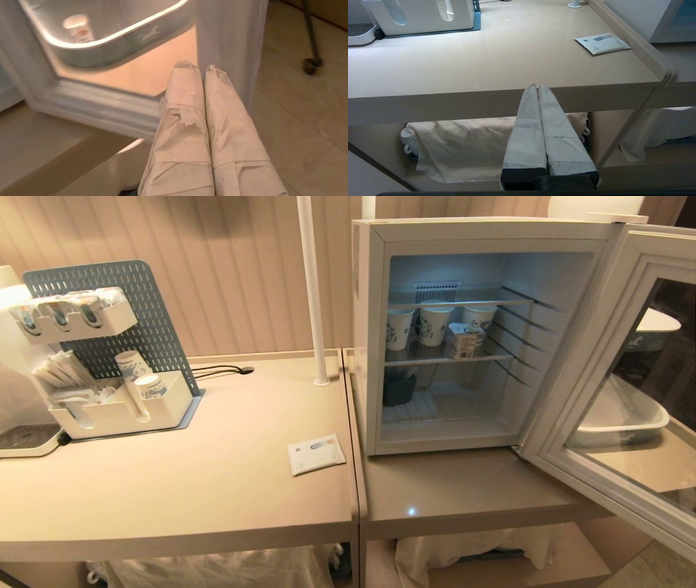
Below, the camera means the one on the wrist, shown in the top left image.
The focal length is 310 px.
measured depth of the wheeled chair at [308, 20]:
161 centimeters
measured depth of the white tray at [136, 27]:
61 centimeters
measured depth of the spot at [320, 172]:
136 centimeters
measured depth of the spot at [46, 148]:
50 centimeters
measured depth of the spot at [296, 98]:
163 centimeters
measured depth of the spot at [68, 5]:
78 centimeters
